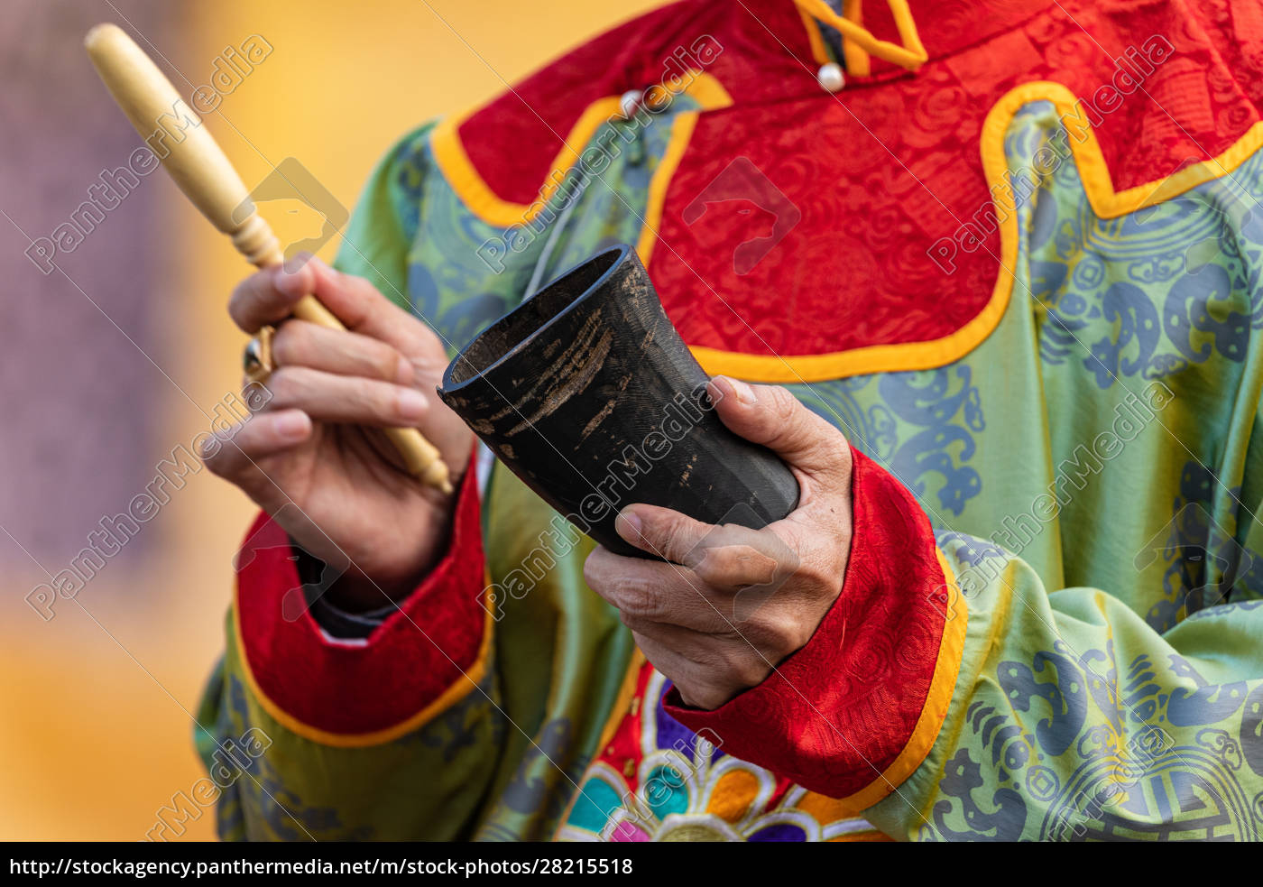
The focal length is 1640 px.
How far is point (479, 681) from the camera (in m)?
0.68
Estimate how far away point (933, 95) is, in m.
0.66
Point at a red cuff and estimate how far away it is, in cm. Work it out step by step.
Location: (859, 663)
Opposite edges: (801, 785), (927, 520)
Size in the image = sqrt((927 - 801)**2 + (785 - 520)**2) = 293 px
Actual size ~ 9.6 cm
Depth = focal length * actual size / size in the image = 1640 * 9.6 / 293 = 53.7 cm
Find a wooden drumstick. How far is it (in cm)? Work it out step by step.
Location: (220, 189)
Opposite edges: (95, 27), (447, 489)
Size in the image = sqrt((447 - 95)**2 + (489 - 27)**2) = 581 px
Actual size ~ 20.3 cm
Depth = focal length * actual size / size in the image = 1640 * 20.3 / 581 = 57.3 cm
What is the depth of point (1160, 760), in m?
0.54
